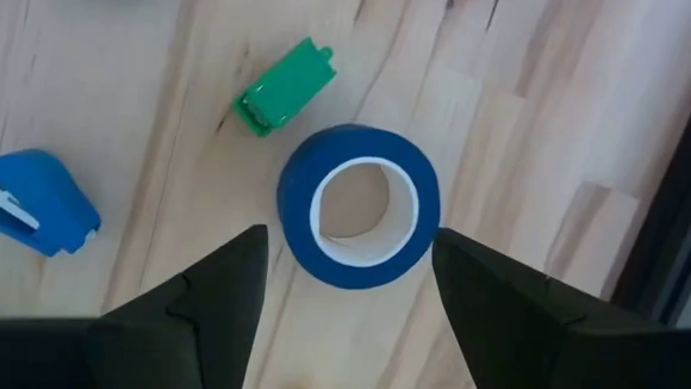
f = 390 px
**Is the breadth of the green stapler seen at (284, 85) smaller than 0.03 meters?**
yep

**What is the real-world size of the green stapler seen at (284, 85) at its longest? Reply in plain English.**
About 0.04 meters, I think.

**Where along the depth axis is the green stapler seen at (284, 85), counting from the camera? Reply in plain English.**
Close to 0.13 meters.

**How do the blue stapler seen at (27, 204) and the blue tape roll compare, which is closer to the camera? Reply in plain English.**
It looks like the blue stapler is nearer.

